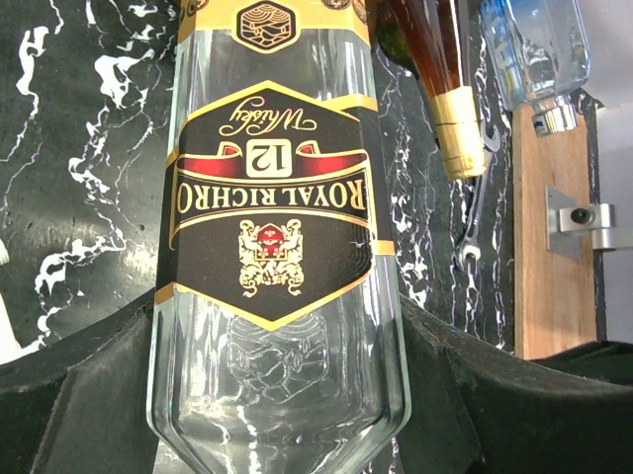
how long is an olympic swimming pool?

An Olympic swimming pool is 50 metres long.

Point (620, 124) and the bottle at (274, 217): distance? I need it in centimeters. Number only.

99.3

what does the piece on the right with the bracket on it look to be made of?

wood

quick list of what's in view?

bottles, a wrench, wood piece with metal bracket, black gripper fingers

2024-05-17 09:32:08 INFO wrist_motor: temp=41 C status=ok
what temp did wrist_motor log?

The wrist_motor logged 41 C.

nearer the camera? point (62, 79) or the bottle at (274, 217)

bottle at (274, 217)

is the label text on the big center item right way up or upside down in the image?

upside down

